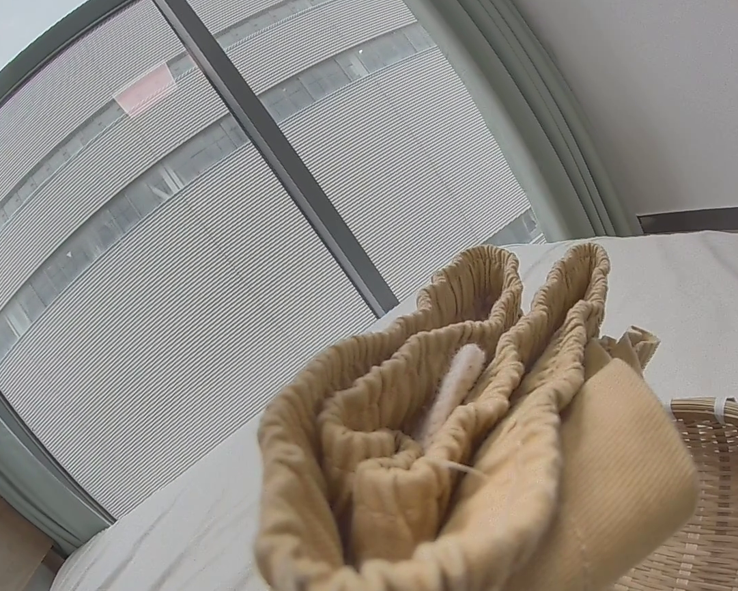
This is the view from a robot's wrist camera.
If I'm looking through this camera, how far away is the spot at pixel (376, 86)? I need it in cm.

114.9 centimeters

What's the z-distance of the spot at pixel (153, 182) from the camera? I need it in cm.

109.0 centimeters

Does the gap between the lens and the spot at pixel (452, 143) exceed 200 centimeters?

nope

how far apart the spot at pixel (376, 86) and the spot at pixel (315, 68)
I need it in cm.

21.7 centimeters

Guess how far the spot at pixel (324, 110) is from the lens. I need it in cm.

112.0 centimeters

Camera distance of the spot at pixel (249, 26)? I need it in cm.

105.4 centimeters

